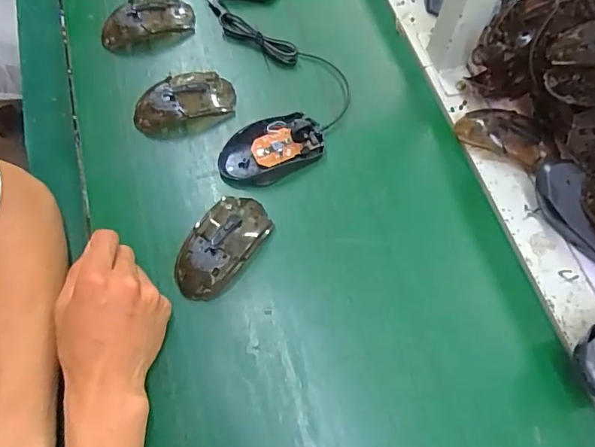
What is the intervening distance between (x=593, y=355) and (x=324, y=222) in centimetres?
25.3

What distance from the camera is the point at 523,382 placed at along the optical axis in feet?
1.34

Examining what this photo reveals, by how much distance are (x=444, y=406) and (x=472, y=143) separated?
27.4cm

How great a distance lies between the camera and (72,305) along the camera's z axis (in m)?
0.35

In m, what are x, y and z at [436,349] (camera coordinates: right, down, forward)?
(0.127, 0.115, 0.421)

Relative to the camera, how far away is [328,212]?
0.47m

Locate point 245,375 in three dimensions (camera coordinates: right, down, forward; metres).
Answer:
(-0.045, 0.132, 0.401)

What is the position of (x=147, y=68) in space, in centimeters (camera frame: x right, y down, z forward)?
(-17.8, -18.4, 54.5)

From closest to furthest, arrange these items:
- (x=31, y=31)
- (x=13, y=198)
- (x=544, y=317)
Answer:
(x=13, y=198), (x=544, y=317), (x=31, y=31)

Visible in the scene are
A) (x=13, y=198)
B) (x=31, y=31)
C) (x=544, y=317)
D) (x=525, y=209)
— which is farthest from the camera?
(x=31, y=31)

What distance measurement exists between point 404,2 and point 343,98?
18.7 centimetres

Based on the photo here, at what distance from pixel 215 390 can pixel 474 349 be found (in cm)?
23.4

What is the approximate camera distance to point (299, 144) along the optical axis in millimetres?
491

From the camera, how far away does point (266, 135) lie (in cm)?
49.7

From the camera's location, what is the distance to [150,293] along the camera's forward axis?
1.230 feet

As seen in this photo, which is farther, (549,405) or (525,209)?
(525,209)

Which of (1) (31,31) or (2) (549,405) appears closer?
(2) (549,405)

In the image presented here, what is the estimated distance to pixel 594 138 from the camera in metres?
0.43

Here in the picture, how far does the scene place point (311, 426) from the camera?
1.271 feet

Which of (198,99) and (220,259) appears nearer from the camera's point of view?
(220,259)

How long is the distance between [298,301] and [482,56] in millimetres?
328

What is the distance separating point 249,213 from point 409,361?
0.20m

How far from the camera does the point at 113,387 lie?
346 mm
